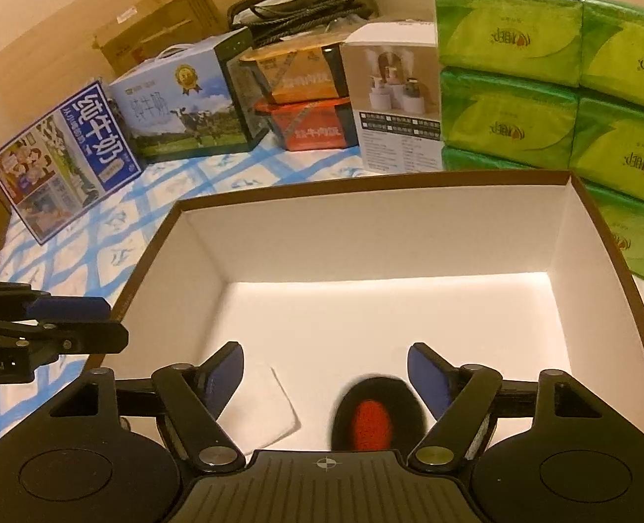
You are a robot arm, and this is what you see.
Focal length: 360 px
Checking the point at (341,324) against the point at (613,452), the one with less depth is the point at (613,452).
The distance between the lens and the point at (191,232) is 33.7 centimeters.
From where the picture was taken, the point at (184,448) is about 6.0 centimeters away.
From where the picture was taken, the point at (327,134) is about 54.4 centimeters away.
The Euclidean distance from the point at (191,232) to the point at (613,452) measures 34.7 centimeters.
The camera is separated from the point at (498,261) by 31.1 centimeters.
